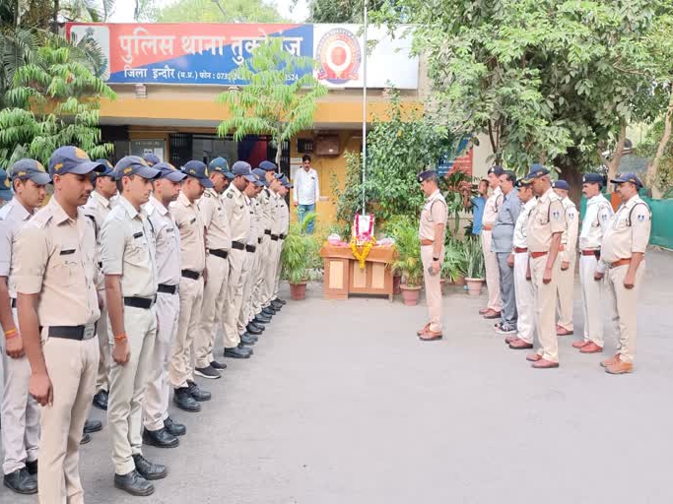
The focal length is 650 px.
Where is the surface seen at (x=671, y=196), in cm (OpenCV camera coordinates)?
(1133, -188, 2218)

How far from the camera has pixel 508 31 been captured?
9916 mm

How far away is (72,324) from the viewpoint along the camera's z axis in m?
3.22

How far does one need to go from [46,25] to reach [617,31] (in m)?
11.1

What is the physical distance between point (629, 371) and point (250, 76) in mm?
8766

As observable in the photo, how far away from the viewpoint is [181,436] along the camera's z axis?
4.84 meters

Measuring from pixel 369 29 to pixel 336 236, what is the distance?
222 inches

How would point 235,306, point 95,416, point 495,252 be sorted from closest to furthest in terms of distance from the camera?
point 95,416
point 235,306
point 495,252

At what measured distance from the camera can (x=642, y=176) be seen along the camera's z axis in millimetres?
23264

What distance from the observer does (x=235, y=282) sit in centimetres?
700

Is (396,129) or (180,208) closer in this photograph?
(180,208)

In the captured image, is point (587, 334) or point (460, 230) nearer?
point (587, 334)

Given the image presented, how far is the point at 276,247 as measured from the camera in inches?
374

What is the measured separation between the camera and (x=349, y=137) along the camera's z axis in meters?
15.2

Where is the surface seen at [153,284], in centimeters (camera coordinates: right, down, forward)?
(-114, 21, 401)

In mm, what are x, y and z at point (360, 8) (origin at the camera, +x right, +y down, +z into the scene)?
(627, -6494, 17254)

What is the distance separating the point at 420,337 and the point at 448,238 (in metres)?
4.43

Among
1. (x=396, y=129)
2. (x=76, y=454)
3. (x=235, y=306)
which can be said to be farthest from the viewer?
(x=396, y=129)

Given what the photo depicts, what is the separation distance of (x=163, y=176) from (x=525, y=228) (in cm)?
463

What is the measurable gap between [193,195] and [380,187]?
6.60 meters

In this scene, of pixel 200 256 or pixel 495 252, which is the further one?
pixel 495 252

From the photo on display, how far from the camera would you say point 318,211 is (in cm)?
1456

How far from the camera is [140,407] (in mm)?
4077
